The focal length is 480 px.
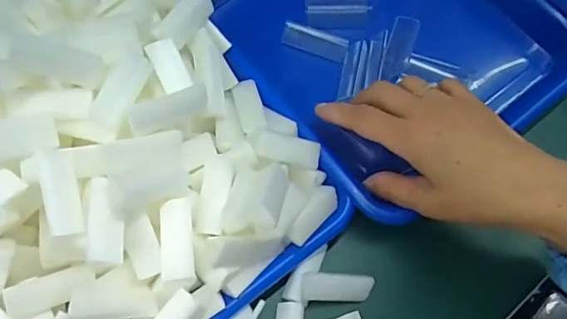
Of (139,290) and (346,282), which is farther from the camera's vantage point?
(346,282)

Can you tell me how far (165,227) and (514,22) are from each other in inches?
13.50

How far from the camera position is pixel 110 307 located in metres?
0.258

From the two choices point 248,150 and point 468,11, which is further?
point 468,11

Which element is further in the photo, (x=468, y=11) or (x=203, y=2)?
(x=468, y=11)

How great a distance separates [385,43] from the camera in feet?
1.266

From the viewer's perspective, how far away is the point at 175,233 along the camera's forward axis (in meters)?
0.272

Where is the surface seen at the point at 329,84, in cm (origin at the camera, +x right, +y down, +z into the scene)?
(3.6, -5.9, 37.6)

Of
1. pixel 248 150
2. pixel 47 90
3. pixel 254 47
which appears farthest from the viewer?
pixel 254 47

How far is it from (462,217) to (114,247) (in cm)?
19.6

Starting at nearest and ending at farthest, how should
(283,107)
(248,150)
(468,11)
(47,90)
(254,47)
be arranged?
(47,90) < (248,150) < (283,107) < (254,47) < (468,11)

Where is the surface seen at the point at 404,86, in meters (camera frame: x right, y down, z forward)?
(0.083, -0.050, 0.328)

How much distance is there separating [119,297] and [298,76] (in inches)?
8.21

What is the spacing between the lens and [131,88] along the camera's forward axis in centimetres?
27.5

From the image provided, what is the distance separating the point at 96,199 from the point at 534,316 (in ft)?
1.639

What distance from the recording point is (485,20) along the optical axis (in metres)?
0.426

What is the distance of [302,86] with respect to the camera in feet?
1.210

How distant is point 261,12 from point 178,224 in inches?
8.55

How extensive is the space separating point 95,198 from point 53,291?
0.189 feet

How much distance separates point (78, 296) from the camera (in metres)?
0.251

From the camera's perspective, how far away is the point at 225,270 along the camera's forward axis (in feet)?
0.889

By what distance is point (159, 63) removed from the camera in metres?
0.286

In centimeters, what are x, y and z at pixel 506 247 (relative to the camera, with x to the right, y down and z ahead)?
(16.7, 6.6, 35.6)
